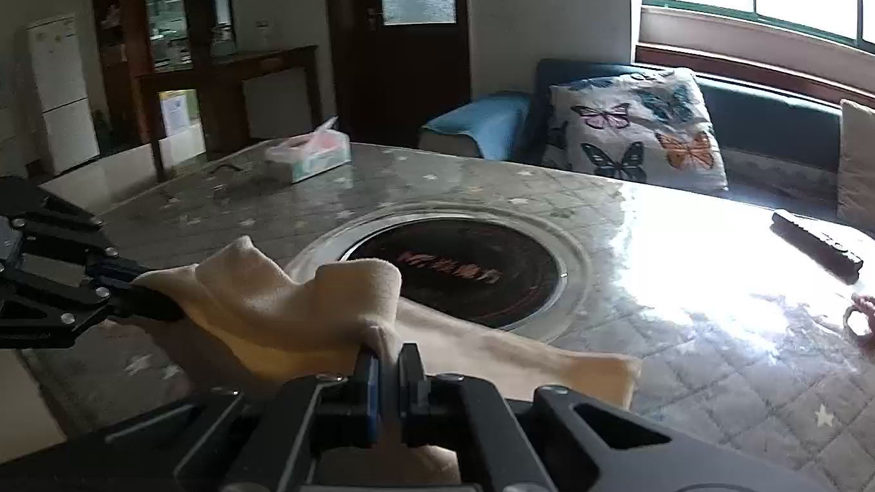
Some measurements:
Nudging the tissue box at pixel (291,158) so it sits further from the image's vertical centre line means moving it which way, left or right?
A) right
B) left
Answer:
B)
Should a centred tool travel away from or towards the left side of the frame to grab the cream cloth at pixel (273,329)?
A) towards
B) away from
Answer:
A)
